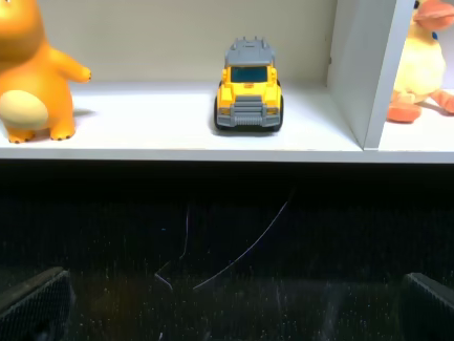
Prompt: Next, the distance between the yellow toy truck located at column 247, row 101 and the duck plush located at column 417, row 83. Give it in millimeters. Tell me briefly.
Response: 182 mm or so.

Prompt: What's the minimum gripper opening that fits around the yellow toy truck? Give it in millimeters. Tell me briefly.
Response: About 53 mm.

